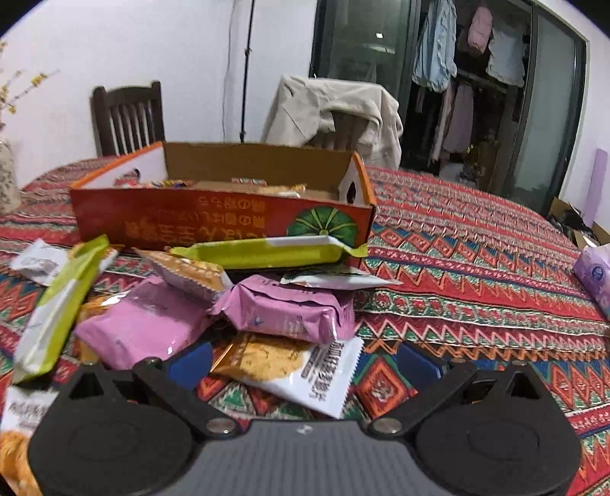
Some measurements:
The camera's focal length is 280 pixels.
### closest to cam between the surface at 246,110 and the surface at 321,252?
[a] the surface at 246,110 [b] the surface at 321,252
[b]

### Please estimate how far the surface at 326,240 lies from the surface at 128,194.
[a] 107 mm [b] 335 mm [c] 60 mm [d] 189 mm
[d]

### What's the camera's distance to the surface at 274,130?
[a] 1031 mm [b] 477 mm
[a]

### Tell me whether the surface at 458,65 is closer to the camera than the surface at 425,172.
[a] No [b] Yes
[b]

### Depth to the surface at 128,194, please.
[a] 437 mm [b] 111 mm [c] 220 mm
[c]

